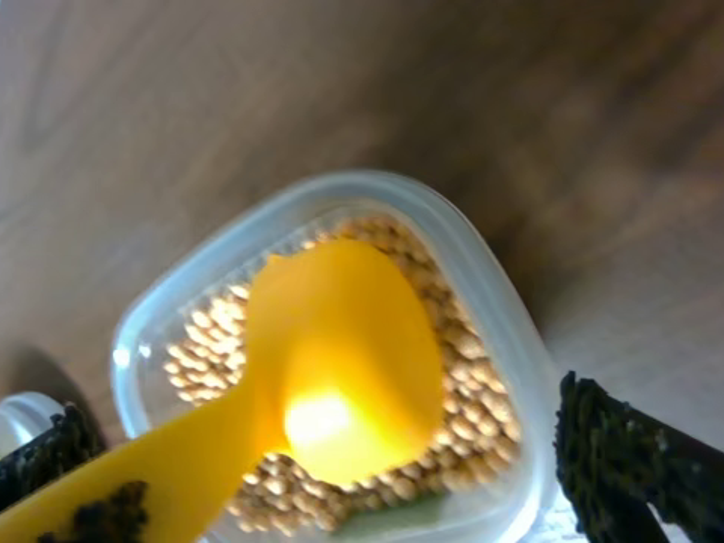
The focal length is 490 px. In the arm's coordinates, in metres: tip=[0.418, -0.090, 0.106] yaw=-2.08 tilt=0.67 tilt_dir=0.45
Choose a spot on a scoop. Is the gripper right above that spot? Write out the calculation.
Scoop: at (334, 401)
Spot straight below the gripper: (365, 412)
Gap right in the image ~ -0.007 m
Gap up in the image ~ 0.002 m
Image right, in the arm's axes = (cos(yaw), sin(yaw)) = (cos(-2.08), sin(-2.08)) = (-0.487, -0.873)
Image up, in the arm's axes = (-sin(yaw), cos(yaw)) = (0.873, -0.487)
Move = gap right * image right + gap up * image up = -0.007 * (-0.487, -0.873) + 0.002 * (0.873, -0.487) = (0.005, 0.005) m
Target = tip + move = (0.418, -0.090) + (0.005, 0.005) = (0.423, -0.085) m
Distance to move = sqrt(0.005**2 + 0.005**2) = 0.007 m
Lined up (within 0.02 m)? 0.007 < 0.02, so yes
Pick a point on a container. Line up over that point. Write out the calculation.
Container: at (490, 513)
Spot straight below the gripper: (365, 412)
Gap right in the image ~ 0.023 m
Gap up in the image ~ -0.033 m
Image right, in the arm's axes = (cos(yaw), sin(yaw)) = (cos(-2.08), sin(-2.08)) = (-0.487, -0.873)
Image up, in the arm's axes = (-sin(yaw), cos(yaw)) = (0.873, -0.487)
Move = gap right * image right + gap up * image up = 0.023 * (-0.487, -0.873) + (-0.033) * (0.873, -0.487) = (-0.040, -0.004) m
Target = tip + move = (0.418, -0.090) + (-0.040, -0.004) = (0.378, -0.094) m
Distance to move = sqrt((-0.040)**2 + (-0.004)**2) = 0.040 m
Lined up before moving (within 0.02 m)? 0.040 >= 0.02, so no
